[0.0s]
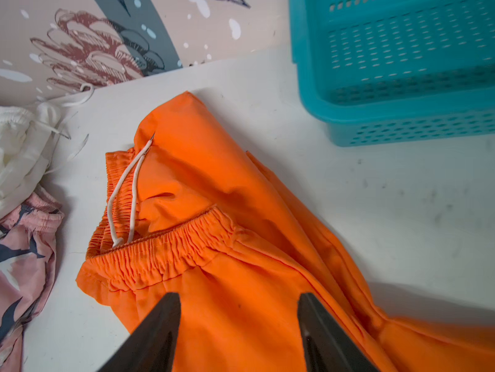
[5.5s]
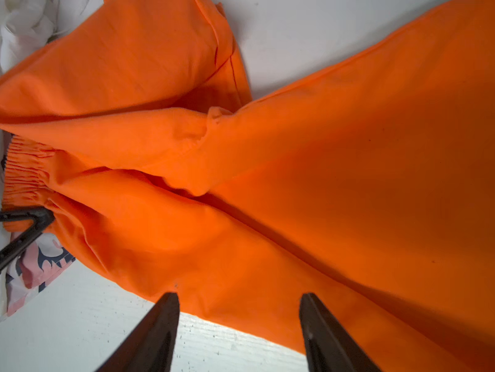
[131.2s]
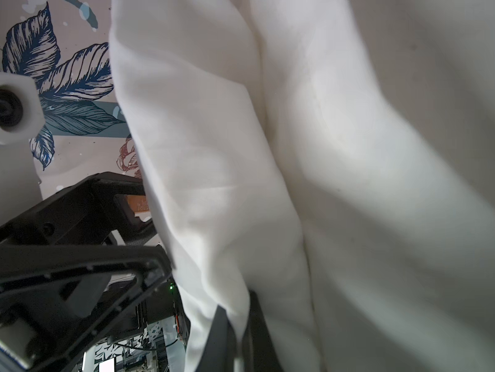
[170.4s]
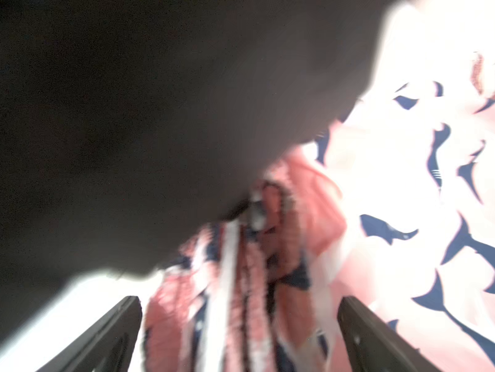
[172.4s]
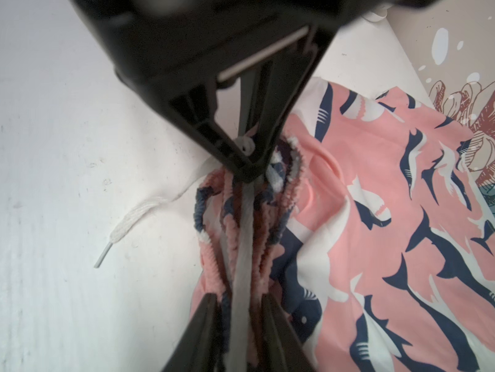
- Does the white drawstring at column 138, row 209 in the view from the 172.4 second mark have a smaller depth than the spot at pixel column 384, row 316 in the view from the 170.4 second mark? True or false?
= true
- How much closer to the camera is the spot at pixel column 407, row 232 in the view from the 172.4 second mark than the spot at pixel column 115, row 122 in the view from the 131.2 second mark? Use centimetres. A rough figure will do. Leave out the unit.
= 29
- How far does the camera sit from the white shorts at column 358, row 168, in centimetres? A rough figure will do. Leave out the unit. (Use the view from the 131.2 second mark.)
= 6
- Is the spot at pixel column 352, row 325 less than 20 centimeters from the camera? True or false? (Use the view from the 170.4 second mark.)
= true
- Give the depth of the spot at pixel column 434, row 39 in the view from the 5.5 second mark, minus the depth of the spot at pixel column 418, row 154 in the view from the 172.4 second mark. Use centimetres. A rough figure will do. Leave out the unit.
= -10
